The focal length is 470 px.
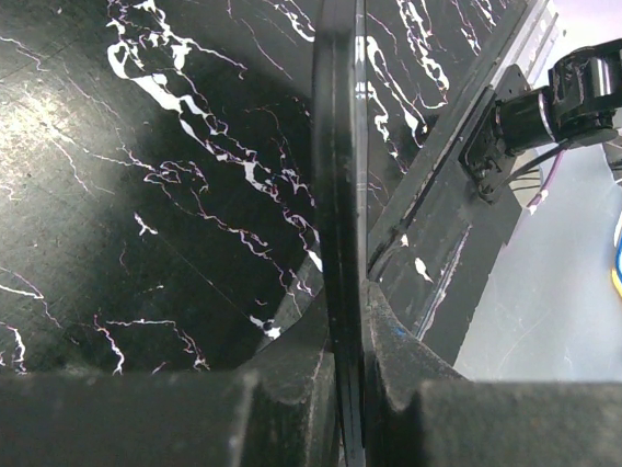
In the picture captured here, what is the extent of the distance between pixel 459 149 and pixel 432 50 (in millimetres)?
106

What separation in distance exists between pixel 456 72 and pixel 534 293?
0.271m

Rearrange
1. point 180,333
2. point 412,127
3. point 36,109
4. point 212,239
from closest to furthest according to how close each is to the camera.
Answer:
point 36,109 → point 180,333 → point 212,239 → point 412,127

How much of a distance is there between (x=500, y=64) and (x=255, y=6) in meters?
0.351

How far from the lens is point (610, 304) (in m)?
0.673

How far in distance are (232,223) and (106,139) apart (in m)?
0.088

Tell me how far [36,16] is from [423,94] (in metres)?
0.324

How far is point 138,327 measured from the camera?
0.895 feet

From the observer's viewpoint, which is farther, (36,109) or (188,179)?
(188,179)

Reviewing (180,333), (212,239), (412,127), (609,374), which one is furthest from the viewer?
(609,374)

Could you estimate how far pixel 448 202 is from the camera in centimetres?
46.1

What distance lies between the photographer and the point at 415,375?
76mm

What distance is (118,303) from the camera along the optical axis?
0.880ft

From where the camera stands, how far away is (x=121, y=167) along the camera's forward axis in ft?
0.916

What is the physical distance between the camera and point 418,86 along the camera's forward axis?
0.458 meters

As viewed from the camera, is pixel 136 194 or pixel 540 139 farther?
pixel 540 139

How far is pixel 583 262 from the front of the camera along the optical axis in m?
0.633

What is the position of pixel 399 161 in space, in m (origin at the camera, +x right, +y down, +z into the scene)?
(0.081, -0.065, 0.426)

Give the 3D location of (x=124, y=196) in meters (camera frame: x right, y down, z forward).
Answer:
(-0.104, -0.021, 0.278)

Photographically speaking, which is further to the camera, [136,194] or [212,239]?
[212,239]

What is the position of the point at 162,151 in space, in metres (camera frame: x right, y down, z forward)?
(-0.088, -0.049, 0.295)

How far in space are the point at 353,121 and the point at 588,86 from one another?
17.87 inches

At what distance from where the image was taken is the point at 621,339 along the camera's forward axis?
683 millimetres
